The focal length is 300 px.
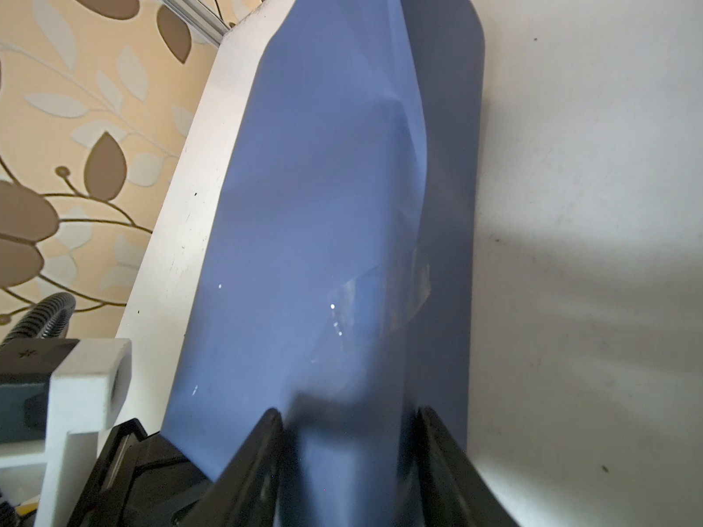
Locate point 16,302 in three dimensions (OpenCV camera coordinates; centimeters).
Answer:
(-53.7, 5.9, 47.2)

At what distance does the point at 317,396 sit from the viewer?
0.293 ft

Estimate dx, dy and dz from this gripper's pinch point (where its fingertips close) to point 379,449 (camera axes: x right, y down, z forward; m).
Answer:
(0.009, -0.003, -0.017)

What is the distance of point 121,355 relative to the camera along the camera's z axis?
140 millimetres

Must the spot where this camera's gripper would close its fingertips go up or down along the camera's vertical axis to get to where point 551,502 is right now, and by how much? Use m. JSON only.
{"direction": "down", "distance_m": 0.033}

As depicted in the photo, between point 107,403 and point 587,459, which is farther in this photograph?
point 107,403

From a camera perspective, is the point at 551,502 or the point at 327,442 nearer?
the point at 327,442

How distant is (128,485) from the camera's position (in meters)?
0.15

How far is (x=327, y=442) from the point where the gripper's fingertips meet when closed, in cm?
1.4

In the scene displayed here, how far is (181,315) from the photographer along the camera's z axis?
1.171ft

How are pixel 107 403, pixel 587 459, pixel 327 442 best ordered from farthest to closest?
1. pixel 107 403
2. pixel 587 459
3. pixel 327 442

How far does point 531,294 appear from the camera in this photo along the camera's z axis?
0.13m

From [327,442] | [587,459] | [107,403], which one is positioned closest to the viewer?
[327,442]

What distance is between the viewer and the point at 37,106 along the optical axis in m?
0.45

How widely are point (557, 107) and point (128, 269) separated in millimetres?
689

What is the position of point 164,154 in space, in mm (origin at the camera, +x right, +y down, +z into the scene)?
(-373, -205, 584)

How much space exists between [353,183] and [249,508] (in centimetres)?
8.7

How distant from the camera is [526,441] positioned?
11.8cm

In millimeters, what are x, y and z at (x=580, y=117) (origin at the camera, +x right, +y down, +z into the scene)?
(103, -62, 132)

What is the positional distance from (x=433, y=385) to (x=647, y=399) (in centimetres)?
7.3

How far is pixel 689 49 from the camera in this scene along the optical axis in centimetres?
11.4

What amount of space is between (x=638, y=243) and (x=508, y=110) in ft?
0.28

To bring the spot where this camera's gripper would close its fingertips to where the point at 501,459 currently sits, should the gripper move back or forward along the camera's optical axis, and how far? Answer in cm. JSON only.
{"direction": "forward", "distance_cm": 2.7}

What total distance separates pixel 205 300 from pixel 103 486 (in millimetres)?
105

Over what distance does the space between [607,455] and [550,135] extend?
12.4cm

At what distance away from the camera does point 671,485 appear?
0.09m
